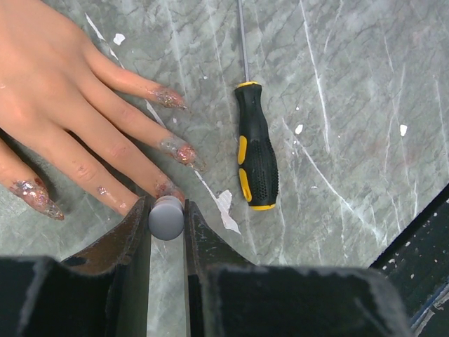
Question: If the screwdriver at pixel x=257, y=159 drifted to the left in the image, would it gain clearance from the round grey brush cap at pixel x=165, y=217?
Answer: No

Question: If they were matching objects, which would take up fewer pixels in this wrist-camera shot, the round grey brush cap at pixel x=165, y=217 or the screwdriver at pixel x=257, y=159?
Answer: The screwdriver

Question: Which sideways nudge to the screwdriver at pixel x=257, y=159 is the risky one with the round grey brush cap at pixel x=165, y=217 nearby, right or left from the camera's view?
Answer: Left

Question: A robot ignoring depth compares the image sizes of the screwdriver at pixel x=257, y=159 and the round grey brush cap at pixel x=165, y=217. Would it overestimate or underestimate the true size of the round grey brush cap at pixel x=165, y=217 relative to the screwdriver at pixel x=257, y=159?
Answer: Overestimate

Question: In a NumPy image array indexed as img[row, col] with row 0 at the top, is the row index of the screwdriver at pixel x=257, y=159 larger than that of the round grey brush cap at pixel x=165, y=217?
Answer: No

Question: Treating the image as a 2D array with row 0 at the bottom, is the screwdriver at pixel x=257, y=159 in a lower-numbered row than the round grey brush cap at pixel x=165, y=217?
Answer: No

